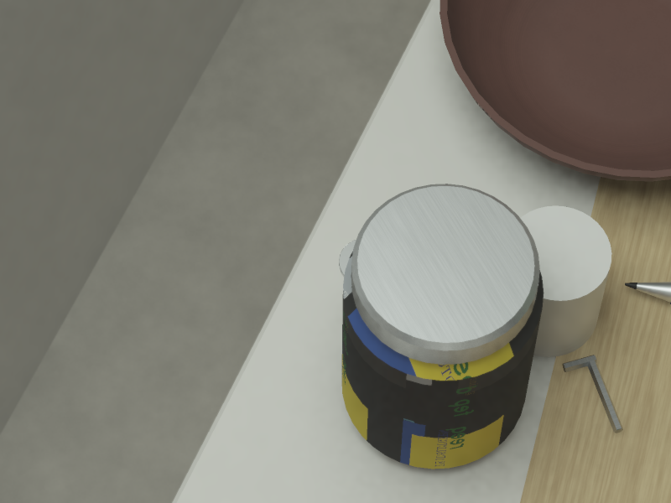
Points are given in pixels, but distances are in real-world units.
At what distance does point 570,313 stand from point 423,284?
91 mm

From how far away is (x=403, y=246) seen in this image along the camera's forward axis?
0.79 meters

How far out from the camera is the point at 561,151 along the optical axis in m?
0.91

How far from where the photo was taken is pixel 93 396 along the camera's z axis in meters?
1.86

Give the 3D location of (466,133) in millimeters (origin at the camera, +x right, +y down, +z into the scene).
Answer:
(53, -48, 936)

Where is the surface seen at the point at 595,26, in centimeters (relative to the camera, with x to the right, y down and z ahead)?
(10.8, -9.3, 95.3)

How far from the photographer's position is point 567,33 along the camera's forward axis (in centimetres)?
95.1

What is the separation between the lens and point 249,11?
6.683ft

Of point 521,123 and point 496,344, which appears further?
point 521,123

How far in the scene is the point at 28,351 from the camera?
1835mm

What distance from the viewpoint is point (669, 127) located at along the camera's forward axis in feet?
3.05

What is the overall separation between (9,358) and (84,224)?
5.07 inches

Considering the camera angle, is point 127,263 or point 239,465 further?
point 127,263

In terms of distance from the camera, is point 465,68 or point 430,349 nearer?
point 430,349

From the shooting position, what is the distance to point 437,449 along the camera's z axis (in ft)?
2.77

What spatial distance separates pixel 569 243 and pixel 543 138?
74 mm

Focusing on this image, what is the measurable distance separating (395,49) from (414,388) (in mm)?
1239
